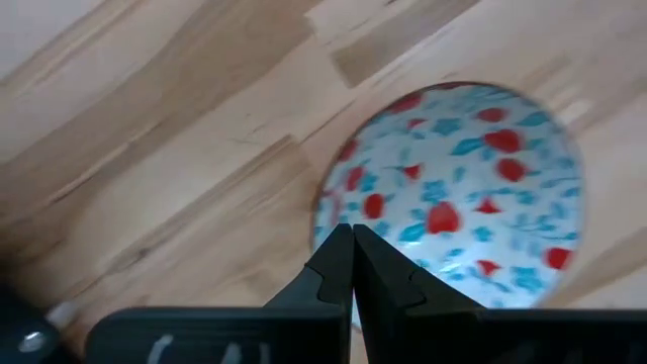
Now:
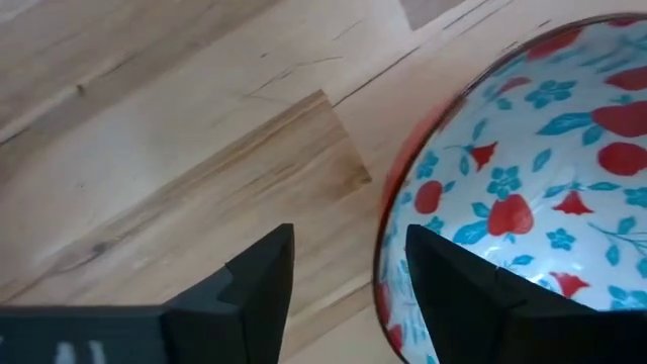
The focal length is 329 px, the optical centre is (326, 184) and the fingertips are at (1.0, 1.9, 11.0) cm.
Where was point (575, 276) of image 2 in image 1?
[493, 261]
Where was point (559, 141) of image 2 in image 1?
[466, 159]
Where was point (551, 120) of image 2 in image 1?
[457, 144]
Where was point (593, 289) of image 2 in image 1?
[504, 270]
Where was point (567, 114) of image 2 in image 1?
[465, 140]
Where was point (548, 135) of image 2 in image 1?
[458, 156]
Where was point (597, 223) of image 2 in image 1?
[505, 220]
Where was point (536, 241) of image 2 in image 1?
[464, 236]
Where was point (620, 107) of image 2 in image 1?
[497, 132]
